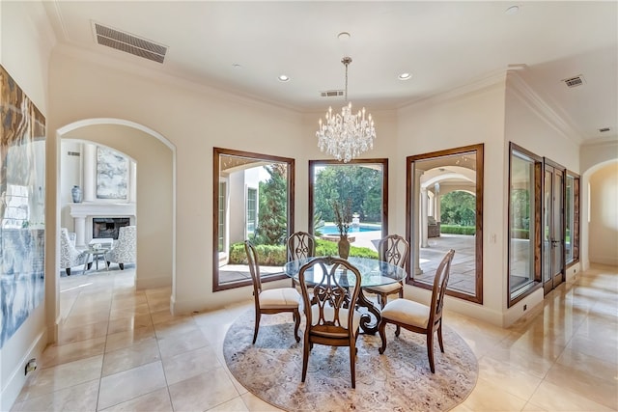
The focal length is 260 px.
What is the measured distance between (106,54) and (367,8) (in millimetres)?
2977

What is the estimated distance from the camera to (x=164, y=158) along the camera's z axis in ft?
16.6

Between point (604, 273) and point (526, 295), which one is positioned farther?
point (604, 273)

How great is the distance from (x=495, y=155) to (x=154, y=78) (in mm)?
4585

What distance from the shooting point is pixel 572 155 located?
588cm

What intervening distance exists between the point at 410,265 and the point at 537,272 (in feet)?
6.82

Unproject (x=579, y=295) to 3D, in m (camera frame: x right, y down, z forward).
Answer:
(4.81, 1.59, 4.68)

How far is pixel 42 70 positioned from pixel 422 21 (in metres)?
3.73

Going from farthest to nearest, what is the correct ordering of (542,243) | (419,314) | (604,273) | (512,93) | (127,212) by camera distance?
(127,212) → (604,273) → (542,243) → (512,93) → (419,314)

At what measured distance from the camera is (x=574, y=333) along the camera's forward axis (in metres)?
3.26

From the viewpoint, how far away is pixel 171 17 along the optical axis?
2451 mm

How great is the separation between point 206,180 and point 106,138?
221 centimetres

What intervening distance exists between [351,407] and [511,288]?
3.03 meters

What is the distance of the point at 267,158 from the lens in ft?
14.8

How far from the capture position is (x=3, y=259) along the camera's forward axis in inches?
68.4

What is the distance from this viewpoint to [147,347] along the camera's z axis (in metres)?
2.81

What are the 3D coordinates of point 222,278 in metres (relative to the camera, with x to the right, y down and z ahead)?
(-1.38, 1.15, 4.20)

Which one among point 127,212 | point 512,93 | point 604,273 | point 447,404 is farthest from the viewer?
point 127,212

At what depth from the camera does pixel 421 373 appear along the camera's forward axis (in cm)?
240

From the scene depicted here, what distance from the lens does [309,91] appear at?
4.00 meters

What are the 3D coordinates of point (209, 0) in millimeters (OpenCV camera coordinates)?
(-849, -1748, 2238)

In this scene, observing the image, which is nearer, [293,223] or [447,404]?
[447,404]

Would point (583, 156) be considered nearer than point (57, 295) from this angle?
No
